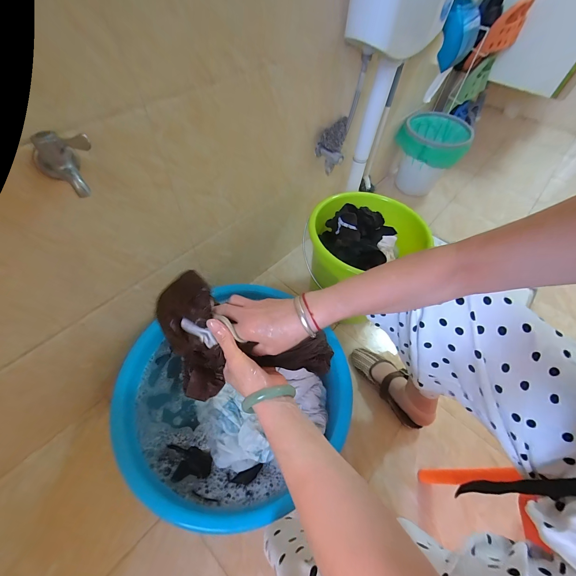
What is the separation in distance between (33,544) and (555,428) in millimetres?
951

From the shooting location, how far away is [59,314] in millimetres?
487

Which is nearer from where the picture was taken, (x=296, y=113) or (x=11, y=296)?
(x=11, y=296)

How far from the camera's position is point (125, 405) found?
1.874 ft

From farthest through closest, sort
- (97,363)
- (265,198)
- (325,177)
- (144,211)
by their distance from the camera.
(325,177) → (265,198) → (97,363) → (144,211)

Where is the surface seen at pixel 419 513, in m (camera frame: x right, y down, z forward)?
(0.289, 0.497, 0.597)

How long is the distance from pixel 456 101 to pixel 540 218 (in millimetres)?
1299

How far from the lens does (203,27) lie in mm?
406

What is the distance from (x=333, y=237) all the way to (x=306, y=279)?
0.249 metres

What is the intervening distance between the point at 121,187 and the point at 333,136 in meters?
0.558

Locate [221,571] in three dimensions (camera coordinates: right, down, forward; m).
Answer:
(-0.134, 0.568, 0.542)

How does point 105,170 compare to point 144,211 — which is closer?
point 105,170

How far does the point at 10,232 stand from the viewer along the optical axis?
0.368 m

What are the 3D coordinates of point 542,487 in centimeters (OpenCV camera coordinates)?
(34.0, 26.7, 36.2)

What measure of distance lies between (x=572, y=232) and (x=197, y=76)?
0.525 meters

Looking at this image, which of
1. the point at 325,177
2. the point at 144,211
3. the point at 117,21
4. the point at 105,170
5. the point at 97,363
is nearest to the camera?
the point at 117,21

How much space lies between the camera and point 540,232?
0.869 feet

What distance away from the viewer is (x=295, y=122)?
64.8 cm

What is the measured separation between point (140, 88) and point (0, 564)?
89.8 centimetres

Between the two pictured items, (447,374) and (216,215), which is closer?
(447,374)

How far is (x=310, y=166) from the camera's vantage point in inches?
31.31

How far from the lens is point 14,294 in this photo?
416 mm

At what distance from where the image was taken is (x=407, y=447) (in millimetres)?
682
